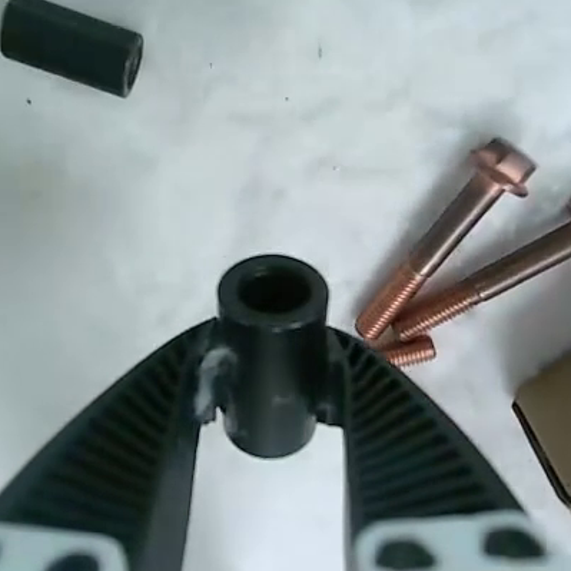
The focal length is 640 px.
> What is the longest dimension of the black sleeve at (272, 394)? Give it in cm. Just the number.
4.0
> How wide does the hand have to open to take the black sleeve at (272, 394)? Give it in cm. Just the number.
2.4
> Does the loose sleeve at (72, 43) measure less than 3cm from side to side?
yes
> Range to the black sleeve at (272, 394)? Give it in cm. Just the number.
11.8
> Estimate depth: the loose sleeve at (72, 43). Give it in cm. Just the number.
17.2
